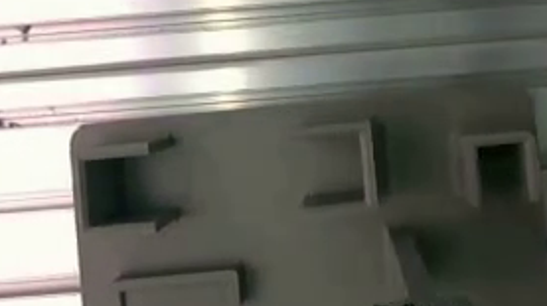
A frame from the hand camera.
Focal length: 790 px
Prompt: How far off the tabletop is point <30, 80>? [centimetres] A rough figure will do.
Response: 0

